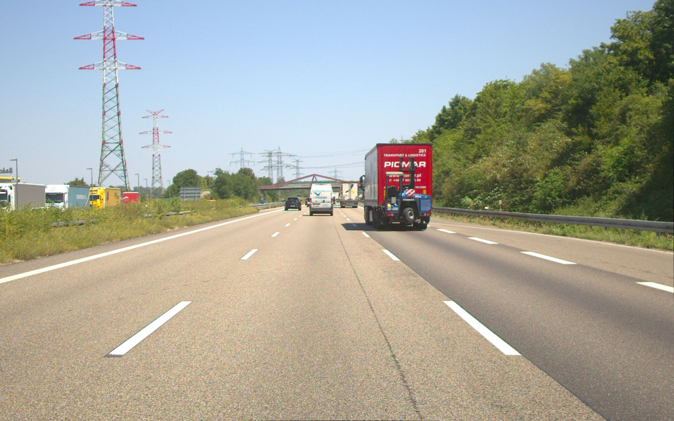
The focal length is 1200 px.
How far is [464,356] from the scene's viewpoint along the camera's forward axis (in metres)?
11.4

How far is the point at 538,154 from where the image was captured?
246ft

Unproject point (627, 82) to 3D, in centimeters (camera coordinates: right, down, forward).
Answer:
(1555, -654, 6383)

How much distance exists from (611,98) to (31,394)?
55.8 metres

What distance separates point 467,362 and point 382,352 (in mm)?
1026

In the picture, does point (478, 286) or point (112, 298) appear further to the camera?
point (478, 286)

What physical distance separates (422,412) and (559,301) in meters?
9.28

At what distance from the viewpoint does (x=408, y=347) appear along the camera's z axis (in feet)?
39.8

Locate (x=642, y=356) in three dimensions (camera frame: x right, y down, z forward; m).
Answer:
(2.95, 1.43, 11.52)

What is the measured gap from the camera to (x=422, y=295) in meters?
18.4

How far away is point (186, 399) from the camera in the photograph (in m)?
9.01

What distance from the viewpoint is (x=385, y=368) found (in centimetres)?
1060

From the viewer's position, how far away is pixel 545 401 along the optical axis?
8950 mm

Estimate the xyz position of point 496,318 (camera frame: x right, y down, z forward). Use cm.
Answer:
(203, 140, 1508)

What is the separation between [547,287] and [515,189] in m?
58.9

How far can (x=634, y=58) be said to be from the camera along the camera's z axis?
214ft

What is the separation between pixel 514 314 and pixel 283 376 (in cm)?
601

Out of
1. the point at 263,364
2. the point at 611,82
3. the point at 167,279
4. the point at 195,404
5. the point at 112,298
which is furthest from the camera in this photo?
the point at 611,82

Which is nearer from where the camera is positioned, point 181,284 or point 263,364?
point 263,364

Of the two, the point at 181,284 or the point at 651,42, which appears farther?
the point at 651,42

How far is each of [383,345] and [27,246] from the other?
18.9 meters

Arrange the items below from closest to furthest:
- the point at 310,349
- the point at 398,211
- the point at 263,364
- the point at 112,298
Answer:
the point at 263,364
the point at 310,349
the point at 112,298
the point at 398,211

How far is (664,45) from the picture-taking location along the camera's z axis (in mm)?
65512
